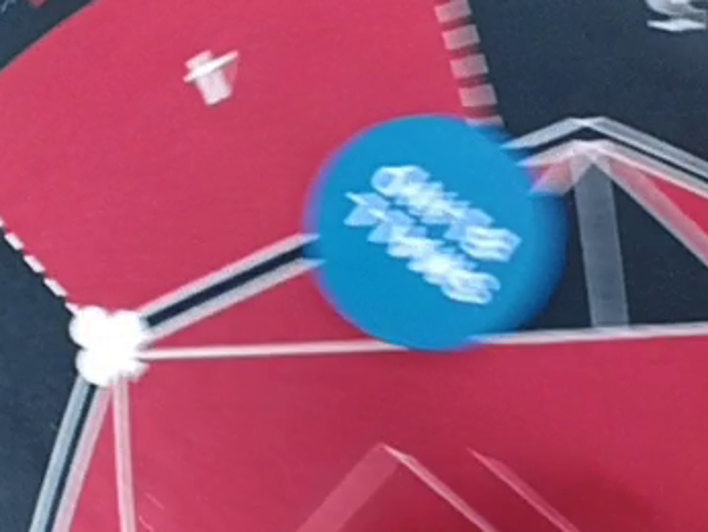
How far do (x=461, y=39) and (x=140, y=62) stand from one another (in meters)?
0.074

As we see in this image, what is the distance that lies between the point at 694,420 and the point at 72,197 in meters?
0.143

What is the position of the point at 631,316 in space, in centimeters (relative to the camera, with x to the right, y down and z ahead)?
(5.8, 1.0, 13.8)

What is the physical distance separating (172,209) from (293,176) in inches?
1.04

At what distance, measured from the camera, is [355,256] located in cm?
13.8

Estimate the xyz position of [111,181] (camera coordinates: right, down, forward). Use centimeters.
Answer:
(-5.3, -1.9, 14.5)

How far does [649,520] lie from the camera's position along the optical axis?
0.128 meters

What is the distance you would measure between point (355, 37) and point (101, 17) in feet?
0.204

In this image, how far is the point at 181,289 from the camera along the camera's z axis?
0.458ft

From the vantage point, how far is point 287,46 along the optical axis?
15.2cm

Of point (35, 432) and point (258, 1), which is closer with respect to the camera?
point (35, 432)

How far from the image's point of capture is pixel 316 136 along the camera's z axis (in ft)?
0.482

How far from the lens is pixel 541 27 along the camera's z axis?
0.154 meters

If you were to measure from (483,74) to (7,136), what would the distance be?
0.363 feet

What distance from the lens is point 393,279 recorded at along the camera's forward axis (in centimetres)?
13.7

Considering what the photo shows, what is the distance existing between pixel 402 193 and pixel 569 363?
4.9 centimetres

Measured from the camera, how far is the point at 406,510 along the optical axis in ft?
0.425

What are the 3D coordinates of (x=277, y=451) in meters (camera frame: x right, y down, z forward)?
(-0.015, 0.036, 0.132)

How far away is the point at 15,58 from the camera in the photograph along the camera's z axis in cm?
15.2
